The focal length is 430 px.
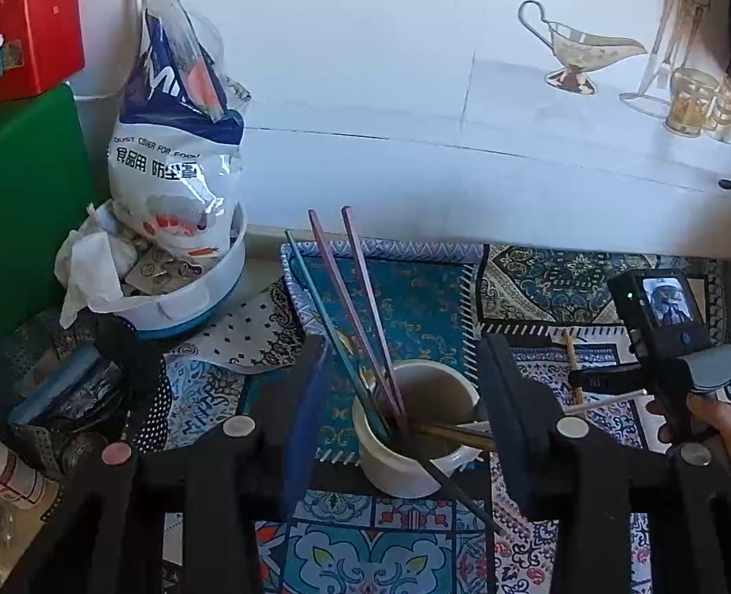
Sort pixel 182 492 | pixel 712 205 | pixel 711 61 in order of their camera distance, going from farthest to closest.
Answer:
pixel 712 205, pixel 711 61, pixel 182 492

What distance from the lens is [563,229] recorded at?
1.507ft

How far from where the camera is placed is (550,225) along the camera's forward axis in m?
0.458

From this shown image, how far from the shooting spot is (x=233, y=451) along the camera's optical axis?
0.256 ft

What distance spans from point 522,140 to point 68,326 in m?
0.485

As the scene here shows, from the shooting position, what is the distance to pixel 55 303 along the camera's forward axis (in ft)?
1.223

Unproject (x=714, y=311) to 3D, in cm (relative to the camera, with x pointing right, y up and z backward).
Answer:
(47.9, -3.9, -44.6)

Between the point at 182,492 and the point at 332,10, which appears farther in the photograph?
the point at 332,10

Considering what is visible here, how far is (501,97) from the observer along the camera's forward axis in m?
0.356

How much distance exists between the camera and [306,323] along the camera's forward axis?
41.7 centimetres

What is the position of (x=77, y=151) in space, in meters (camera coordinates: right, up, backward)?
(-0.321, 0.143, -0.367)

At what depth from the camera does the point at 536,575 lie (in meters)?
0.283

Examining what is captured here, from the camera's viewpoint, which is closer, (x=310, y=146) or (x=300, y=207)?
(x=310, y=146)

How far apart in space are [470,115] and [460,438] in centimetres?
29.3

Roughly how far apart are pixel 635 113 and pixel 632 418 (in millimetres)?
325

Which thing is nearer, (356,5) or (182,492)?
(182,492)

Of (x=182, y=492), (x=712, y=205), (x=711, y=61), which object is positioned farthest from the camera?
(x=712, y=205)

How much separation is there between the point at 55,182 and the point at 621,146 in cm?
60.0

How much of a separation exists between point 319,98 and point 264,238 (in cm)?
18.9

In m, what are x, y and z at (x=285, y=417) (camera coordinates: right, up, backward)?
(-0.018, -0.027, -0.090)

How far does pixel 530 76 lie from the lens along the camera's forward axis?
336 mm

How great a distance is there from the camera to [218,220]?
36.3 centimetres

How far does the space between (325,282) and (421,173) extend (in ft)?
0.564
